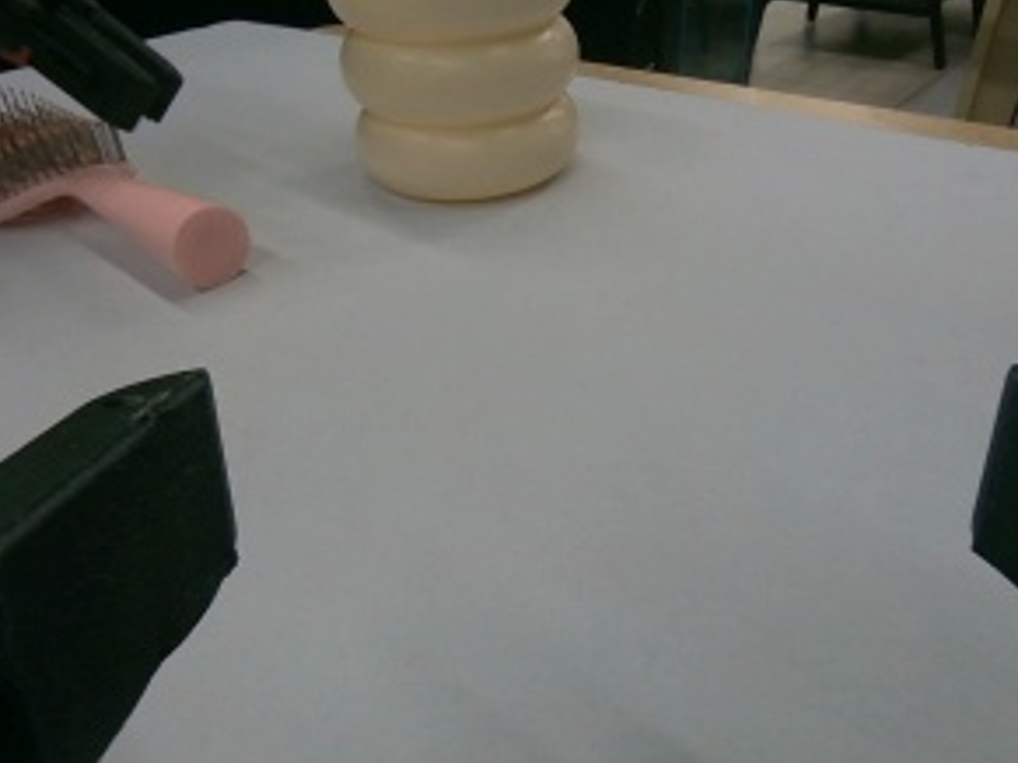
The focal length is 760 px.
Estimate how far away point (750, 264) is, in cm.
28.1
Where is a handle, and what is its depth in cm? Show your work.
Pixel: (187, 229)
Edges: (144, 243), (182, 193)
Apparent size = √((182 - 144)² + (243 - 193)²) = 63 px
Physical size ≈ 2.3 cm
Distance from the camera = focal length · physical size / apparent size = 760 · 2.3 / 63 = 27.7 cm
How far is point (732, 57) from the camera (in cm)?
195.5
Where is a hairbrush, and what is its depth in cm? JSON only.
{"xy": [15, 155], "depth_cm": 33.3}
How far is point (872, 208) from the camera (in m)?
0.32
